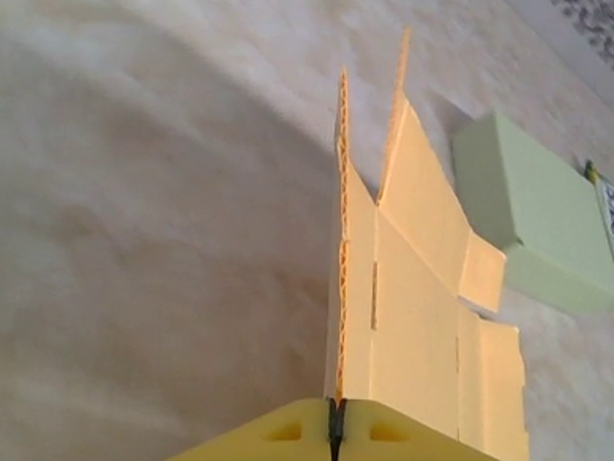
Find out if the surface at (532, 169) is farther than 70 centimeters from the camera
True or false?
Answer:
False
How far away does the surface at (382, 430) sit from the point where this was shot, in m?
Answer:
About 0.082 meters
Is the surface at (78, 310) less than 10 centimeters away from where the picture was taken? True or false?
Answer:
False
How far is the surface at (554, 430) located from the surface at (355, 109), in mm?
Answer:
About 245 millimeters
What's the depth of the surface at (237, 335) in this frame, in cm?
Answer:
About 25.9 centimeters
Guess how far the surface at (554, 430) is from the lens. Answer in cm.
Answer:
About 40.4 centimeters
